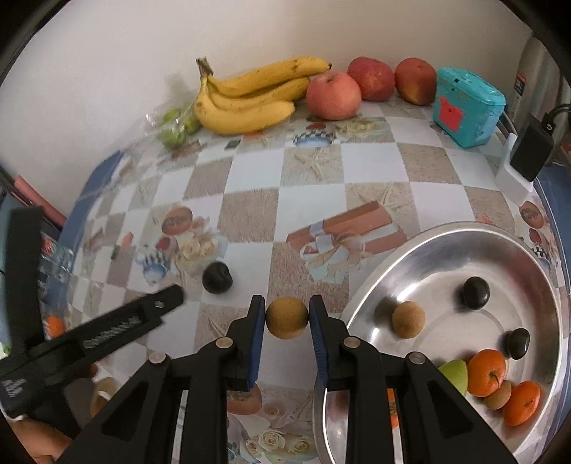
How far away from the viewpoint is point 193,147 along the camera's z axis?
31.7 centimetres

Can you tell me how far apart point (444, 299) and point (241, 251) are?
185 millimetres

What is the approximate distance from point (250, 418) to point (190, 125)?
0.420 meters

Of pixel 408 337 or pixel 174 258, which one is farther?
pixel 174 258

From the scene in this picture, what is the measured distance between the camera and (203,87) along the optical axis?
0.895ft

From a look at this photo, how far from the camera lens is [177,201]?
0.862 ft

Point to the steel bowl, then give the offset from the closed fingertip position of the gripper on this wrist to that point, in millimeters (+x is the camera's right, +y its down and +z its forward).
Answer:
[385, 262], offset (65, -25, 4)

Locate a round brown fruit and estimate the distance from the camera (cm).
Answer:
(287, 321), 11.6 cm

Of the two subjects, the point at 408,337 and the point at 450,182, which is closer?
the point at 408,337

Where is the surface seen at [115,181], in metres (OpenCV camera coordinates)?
(-0.388, -0.147, 0.375)

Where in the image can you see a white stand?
(514, 181)

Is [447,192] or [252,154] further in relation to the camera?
[252,154]

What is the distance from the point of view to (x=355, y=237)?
0.181 meters

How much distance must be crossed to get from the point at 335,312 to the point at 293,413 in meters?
0.089

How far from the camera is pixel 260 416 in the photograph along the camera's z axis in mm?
136

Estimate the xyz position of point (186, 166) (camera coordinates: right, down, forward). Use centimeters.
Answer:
(-14.9, -11.9, 29.2)

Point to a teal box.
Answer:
(468, 107)

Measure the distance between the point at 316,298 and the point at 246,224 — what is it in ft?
0.405

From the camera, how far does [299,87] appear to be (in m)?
0.259

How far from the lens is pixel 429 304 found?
0.458 ft

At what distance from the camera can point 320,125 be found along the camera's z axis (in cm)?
25.5
